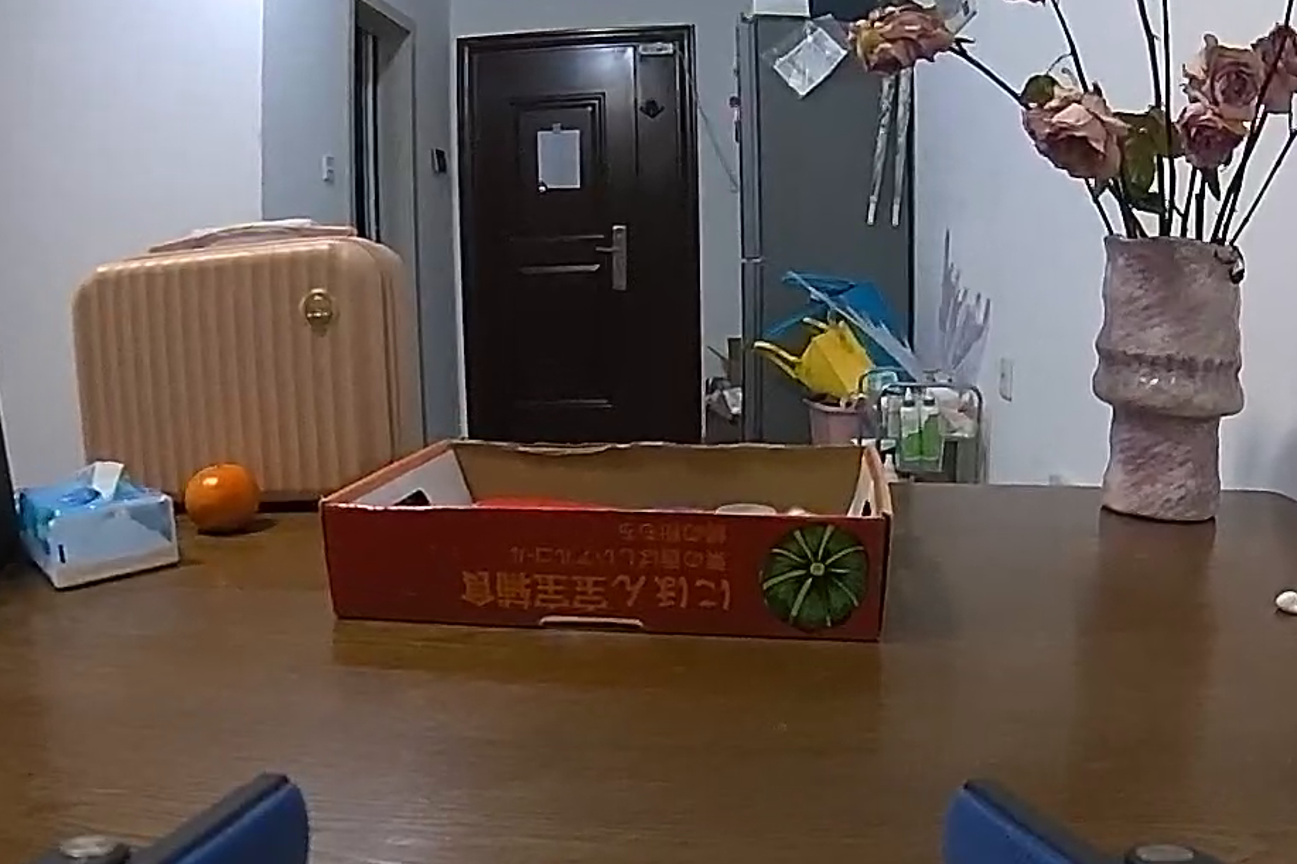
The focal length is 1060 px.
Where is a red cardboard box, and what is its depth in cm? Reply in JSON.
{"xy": [474, 532], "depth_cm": 58.5}
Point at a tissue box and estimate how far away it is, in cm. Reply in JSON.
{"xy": [89, 525], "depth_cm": 69.2}
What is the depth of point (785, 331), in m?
3.243
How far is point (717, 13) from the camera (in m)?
4.719
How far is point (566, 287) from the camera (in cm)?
514.1
